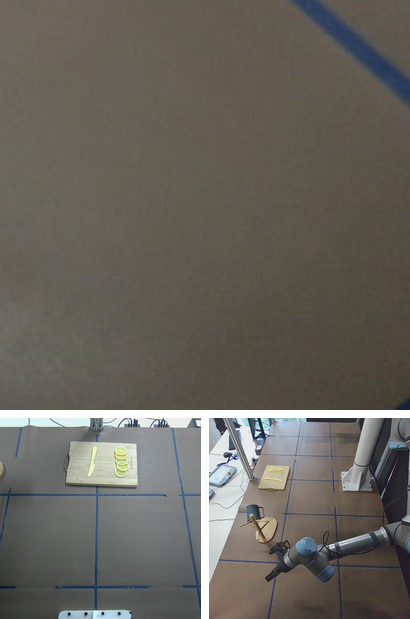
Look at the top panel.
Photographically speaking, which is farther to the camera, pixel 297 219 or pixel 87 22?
pixel 87 22

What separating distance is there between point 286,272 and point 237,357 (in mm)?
48

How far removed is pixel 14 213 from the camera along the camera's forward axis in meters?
0.44

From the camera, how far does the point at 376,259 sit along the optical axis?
1.148 feet

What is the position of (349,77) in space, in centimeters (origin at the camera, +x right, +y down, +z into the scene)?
(7.4, -6.6, 38.3)

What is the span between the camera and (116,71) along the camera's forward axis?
1.448 ft

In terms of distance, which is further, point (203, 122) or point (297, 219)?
point (203, 122)

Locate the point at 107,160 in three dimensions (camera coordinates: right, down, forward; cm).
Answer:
(-5.7, -2.6, 42.4)

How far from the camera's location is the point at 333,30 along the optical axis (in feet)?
1.25

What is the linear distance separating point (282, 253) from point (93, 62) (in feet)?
0.58

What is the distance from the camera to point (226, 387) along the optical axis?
0.36 meters

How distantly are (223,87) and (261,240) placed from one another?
0.09 metres

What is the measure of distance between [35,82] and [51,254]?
121 mm

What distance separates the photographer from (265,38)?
0.41 meters

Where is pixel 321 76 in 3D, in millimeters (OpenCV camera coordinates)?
(61, -68, 391)

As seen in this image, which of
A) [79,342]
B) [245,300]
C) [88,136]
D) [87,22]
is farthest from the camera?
[87,22]

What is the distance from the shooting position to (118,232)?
16.10 inches

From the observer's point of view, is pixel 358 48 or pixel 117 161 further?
pixel 117 161

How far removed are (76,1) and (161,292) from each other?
0.695 feet

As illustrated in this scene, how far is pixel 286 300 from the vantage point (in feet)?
1.19

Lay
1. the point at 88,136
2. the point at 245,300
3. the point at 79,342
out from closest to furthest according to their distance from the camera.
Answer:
the point at 245,300 → the point at 79,342 → the point at 88,136

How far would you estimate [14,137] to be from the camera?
462 mm

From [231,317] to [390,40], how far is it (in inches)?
6.38
